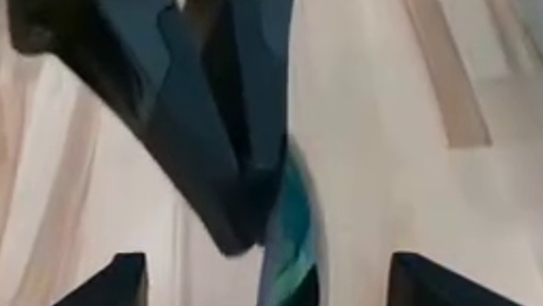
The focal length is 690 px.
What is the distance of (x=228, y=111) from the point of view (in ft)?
0.490

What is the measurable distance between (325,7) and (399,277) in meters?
0.384

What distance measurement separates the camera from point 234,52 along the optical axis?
0.146 m

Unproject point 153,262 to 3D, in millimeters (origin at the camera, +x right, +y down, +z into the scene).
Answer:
(-59, 54, 339)

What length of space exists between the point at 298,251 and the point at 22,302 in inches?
9.68

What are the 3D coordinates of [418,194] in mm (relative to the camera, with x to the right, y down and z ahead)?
(74, 21, 359)

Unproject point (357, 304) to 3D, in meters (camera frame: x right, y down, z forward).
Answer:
(0.039, 0.069, 0.318)

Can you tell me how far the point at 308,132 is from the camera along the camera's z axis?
39.3 cm

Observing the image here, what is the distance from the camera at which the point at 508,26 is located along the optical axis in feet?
1.456

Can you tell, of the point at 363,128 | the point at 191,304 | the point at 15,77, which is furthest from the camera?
the point at 15,77

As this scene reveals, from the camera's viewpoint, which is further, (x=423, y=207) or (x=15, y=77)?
(x=15, y=77)

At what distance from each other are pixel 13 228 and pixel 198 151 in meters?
0.257

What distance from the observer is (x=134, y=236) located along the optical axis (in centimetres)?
35.0

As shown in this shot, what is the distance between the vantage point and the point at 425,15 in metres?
0.456

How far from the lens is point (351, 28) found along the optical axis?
0.453 metres

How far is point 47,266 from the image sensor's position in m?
0.341

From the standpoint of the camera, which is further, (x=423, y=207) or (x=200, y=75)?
(x=423, y=207)

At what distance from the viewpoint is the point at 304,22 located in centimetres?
46.2

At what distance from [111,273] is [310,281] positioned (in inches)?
1.62

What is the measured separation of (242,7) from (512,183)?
0.829ft

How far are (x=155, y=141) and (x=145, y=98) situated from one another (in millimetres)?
10

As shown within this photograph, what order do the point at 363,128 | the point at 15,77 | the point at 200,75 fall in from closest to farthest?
the point at 200,75 → the point at 363,128 → the point at 15,77

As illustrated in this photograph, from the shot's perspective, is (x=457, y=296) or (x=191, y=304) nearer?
(x=457, y=296)
